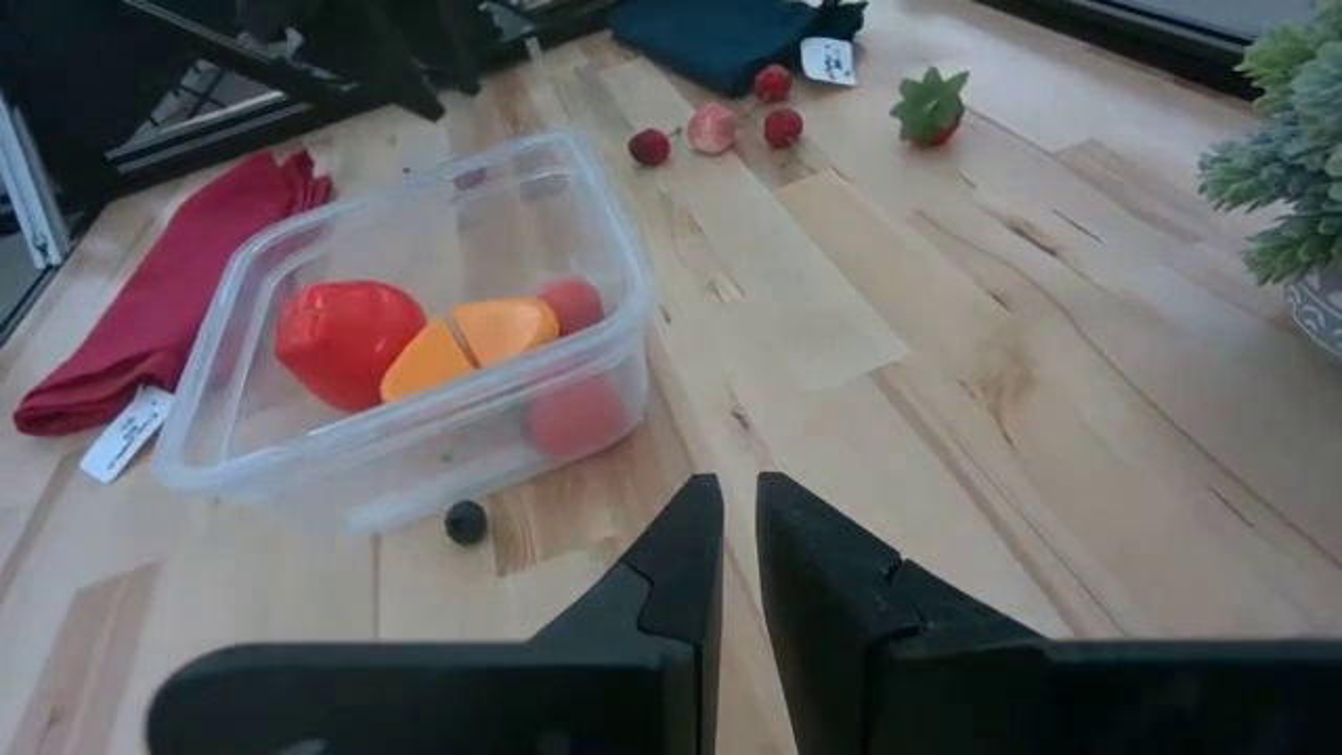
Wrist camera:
Q1. Viewed from the camera, which direction does the red pepper near (x=347, y=326) move if it trades places with the strawberry near (x=770, y=80): left or right?
A1. Right.

Q2. From the camera's view, to catch the red pepper near (x=347, y=326) before it topples sideways into the strawberry near (x=770, y=80), put the support on its left or right side?
A2. Right.

Q3. A horizontal line sweeps down the photo from the top edge. Which of the strawberry near (x=770, y=80) or the red pepper near (x=347, y=326) does it touch first?
A3. The strawberry.

Q4. Does the red pepper near (x=347, y=326) fall short of being as far from the camera as the strawberry near (x=770, y=80)?
A4. Yes.

